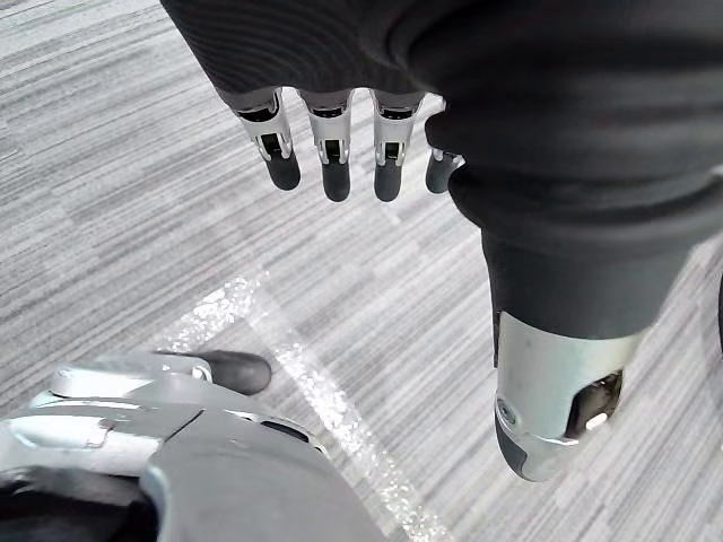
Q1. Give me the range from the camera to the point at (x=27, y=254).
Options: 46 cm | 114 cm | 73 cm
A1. 46 cm

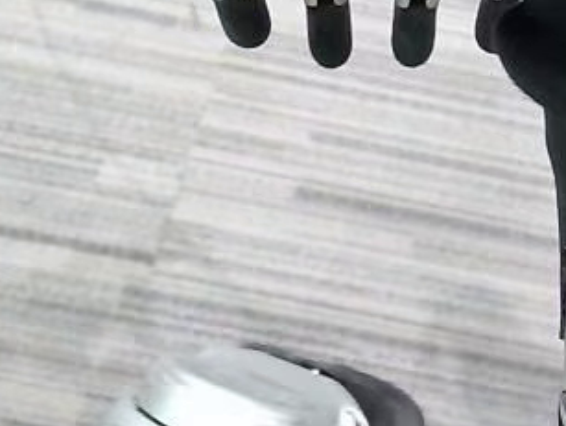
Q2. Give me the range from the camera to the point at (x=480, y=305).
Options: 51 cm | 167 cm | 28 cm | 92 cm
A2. 51 cm

